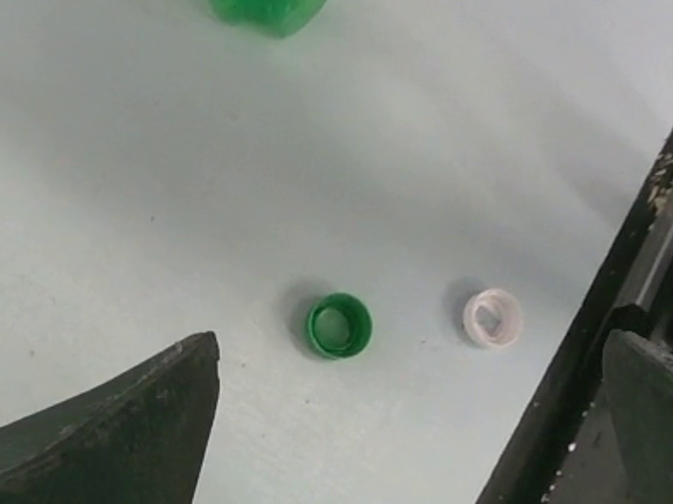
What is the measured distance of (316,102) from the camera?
34.0cm

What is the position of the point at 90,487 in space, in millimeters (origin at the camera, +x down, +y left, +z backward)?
(32, 33, -95)

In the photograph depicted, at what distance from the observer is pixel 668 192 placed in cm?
43.5

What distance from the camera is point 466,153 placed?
36.6 cm

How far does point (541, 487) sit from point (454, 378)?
7.7cm

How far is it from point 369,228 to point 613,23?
0.244 metres

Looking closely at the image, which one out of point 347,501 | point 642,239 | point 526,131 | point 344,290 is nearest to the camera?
point 347,501

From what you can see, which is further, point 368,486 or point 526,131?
point 526,131

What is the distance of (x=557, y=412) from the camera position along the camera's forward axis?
35.8 centimetres

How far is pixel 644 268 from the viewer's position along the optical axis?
1.322 feet

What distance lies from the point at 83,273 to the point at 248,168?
0.278 feet

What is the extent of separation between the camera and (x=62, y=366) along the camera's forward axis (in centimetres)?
27.4

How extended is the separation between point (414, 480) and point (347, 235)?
0.400ft

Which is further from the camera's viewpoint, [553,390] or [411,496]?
[553,390]

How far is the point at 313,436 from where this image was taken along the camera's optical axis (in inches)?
11.88

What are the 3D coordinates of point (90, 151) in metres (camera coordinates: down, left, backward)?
(-0.042, 0.102, -0.296)

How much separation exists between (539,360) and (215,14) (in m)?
0.242

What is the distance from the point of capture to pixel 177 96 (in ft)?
1.033

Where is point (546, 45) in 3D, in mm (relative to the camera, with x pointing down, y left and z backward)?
(-129, -131, -408)

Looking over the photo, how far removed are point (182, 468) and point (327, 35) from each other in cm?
27.0

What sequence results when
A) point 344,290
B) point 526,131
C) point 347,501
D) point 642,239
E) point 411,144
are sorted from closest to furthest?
point 347,501 → point 344,290 → point 411,144 → point 526,131 → point 642,239

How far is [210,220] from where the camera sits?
0.308 meters

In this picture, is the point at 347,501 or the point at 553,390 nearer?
the point at 347,501
